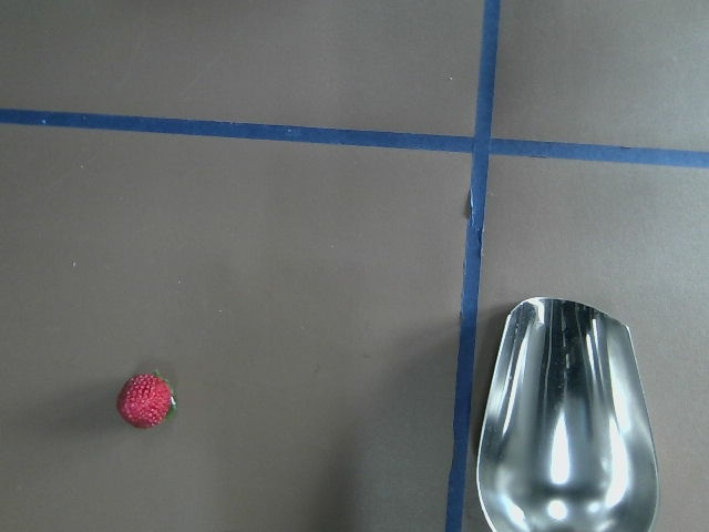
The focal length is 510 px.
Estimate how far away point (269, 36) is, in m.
0.329
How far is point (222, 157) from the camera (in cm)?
32.9
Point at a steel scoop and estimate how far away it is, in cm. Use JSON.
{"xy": [567, 464], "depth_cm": 29.4}
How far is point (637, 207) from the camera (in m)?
0.314
